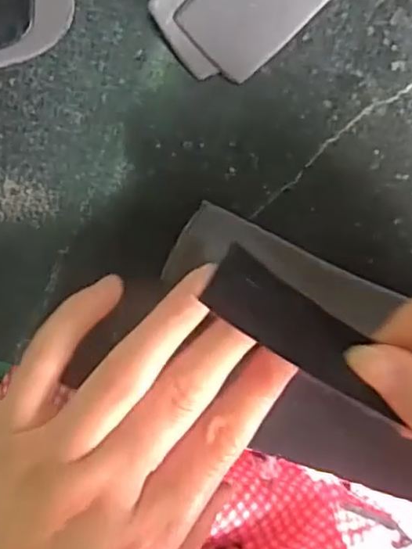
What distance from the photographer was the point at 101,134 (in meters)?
0.23

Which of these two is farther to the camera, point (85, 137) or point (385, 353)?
point (85, 137)

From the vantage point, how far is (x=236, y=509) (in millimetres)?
380

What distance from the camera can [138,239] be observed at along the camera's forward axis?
23.7 cm

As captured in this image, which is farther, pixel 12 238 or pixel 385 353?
pixel 12 238

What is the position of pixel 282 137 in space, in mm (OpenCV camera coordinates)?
(29, -54, 235)

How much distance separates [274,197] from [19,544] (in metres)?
0.15

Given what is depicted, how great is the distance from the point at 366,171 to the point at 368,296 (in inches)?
1.98

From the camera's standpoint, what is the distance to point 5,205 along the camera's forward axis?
232 mm

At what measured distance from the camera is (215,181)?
23.6 centimetres

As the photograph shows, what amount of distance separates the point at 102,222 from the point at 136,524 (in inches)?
4.12

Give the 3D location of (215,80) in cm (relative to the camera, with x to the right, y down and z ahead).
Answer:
(0.4, -7.5, 22.6)

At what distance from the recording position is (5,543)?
0.699ft

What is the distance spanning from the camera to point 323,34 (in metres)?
0.23

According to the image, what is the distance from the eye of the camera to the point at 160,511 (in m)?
0.22

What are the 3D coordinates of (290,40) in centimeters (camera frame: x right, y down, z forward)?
(3.2, -9.0, 22.4)

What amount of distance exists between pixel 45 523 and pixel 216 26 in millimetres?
180

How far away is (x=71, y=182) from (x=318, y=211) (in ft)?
0.32

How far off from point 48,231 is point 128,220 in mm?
32

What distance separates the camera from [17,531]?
213mm
